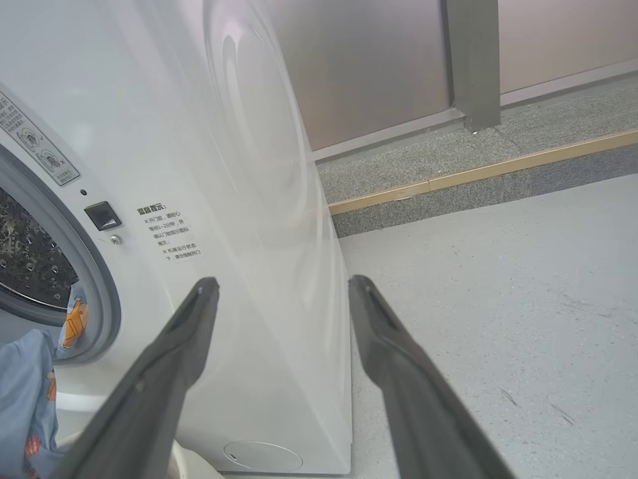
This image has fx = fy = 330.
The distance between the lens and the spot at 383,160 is 110 centimetres.
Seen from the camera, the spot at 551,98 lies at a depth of 109 centimetres.
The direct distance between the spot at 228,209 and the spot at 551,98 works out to 123 centimetres.
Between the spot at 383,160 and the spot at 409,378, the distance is 108 centimetres.
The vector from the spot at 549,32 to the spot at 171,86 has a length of 122 centimetres.
